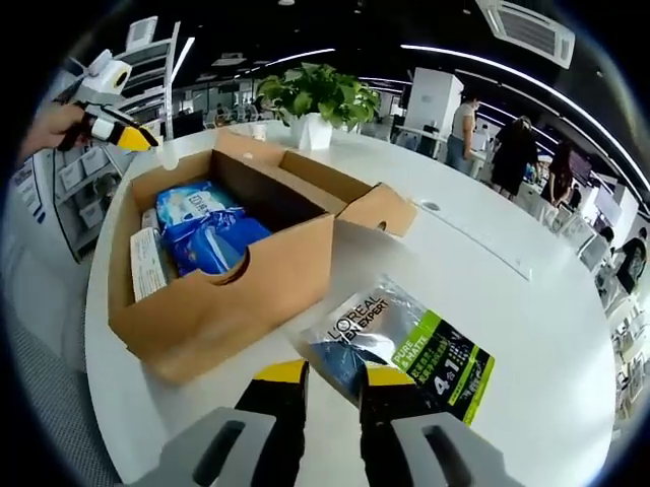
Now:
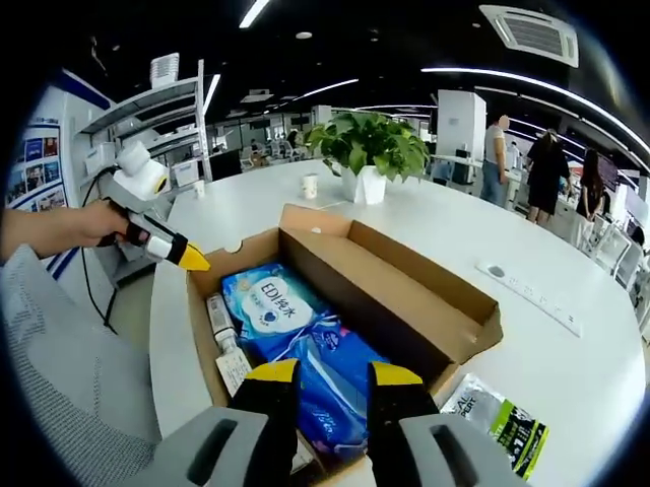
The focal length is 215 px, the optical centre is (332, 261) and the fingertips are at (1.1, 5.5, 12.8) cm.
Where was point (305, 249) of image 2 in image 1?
[227, 158]
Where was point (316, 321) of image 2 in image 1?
[223, 211]
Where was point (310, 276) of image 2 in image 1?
[233, 188]
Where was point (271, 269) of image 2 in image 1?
[202, 187]
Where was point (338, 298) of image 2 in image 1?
[252, 200]
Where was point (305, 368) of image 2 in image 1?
[197, 238]
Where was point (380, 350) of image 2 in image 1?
[273, 230]
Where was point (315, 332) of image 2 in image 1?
[216, 214]
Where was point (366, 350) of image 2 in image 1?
[257, 226]
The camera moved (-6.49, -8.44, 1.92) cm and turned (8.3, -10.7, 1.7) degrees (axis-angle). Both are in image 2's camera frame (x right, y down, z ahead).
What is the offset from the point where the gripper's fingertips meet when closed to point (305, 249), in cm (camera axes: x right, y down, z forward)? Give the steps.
Same point in image 1: (227, 158)
Lens distortion: too large to triangulate
Depth ≈ 26.6 cm
Right of the camera = (x - centre x) * depth / focal length = (305 - 332) * 26.6 / 215 = -3.3 cm
Down from the camera = (y - centre y) * depth / focal length = (249 - 261) * 26.6 / 215 = -1.5 cm
Offset = (right, down, depth) - fingertips = (-3.3, -1.5, 26.6) - (1.1, 5.5, 12.8) = (-4.4, -7.0, 13.8) cm
Between the fingers? no
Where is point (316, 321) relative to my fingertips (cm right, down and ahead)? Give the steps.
Same point in image 1: (223, 211)
Lens distortion: too large to triangulate
Depth ≈ 22.3 cm
Right of the camera ≈ -1.7 cm
Down from the camera ≈ 6.4 cm
Offset = (right, down, depth) - fingertips = (-1.7, 6.4, 22.3) - (1.1, 5.5, 12.8) = (-2.8, 0.9, 9.5) cm
Between the fingers? no
